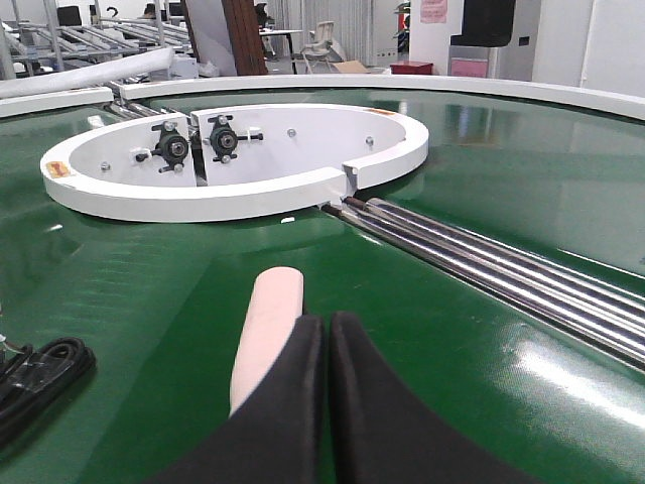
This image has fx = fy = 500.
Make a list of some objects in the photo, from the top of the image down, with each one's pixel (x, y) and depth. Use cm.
- white tube: [157, 59]; 188.2 cm
- black plastic part: [171, 146]; 103.8 cm
- pale pink block: [275, 304]; 35.3 cm
- metal rod: [594, 326]; 41.0 cm

